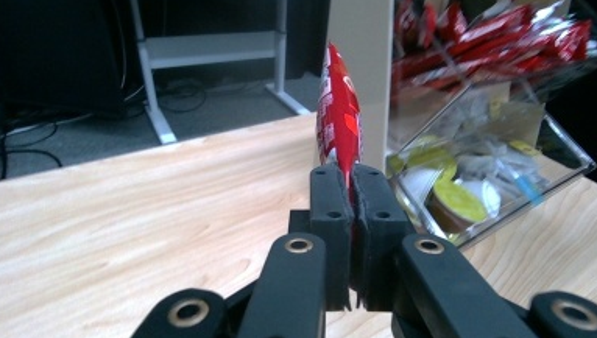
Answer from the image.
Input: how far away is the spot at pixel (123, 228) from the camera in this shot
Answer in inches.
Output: The depth is 13.9 in.
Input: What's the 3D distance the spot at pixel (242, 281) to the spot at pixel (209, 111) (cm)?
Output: Close to 173.3 cm.
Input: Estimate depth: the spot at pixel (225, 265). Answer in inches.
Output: The spot at pixel (225, 265) sits about 12.9 in away.
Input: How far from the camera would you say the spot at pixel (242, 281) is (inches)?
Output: About 12.4 in from the camera.
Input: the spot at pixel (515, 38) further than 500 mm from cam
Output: No
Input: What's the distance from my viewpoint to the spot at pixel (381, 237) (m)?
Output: The camera is 0.077 m from the spot at pixel (381, 237).
